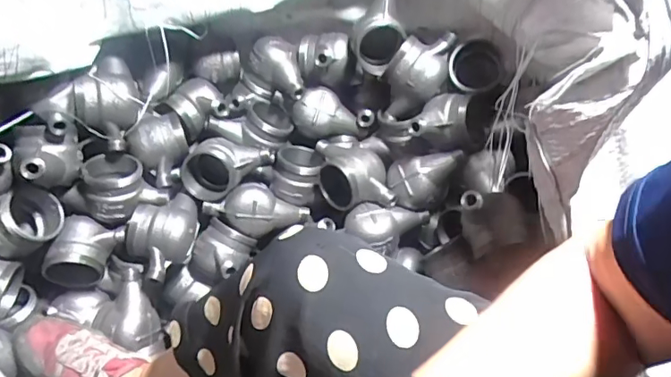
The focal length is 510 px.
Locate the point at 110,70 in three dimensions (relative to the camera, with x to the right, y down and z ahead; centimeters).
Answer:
(-31.2, -16.4, 71.4)

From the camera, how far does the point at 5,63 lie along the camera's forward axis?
55.9 cm

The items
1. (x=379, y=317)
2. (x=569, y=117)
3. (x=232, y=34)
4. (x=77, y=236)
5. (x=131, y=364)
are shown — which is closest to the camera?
(x=379, y=317)

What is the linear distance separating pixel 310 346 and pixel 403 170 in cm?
44.3

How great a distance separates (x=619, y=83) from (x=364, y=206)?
37.0cm

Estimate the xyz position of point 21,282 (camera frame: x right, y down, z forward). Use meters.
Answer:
(-0.432, 0.130, 0.706)

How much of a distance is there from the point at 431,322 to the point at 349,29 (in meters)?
0.592

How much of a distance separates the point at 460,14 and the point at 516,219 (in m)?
0.357

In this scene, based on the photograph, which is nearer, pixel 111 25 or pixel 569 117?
pixel 569 117

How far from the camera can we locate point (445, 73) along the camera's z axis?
2.516ft

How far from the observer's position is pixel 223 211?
0.778 metres

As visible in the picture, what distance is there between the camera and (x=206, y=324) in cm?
47.1

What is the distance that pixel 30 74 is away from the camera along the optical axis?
59.8 centimetres

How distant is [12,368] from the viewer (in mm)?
611

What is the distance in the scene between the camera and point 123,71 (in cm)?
71.9

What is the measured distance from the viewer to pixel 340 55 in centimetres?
84.4

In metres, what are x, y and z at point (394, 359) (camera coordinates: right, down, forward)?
(0.040, 0.116, 0.349)

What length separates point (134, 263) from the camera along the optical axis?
0.747 meters

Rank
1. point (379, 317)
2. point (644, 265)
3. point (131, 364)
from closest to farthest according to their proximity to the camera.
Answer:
1. point (644, 265)
2. point (379, 317)
3. point (131, 364)

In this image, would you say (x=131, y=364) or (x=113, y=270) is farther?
(x=113, y=270)

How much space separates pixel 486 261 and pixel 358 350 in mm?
378

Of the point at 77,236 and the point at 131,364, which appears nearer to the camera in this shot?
the point at 131,364

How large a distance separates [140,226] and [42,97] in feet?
0.681
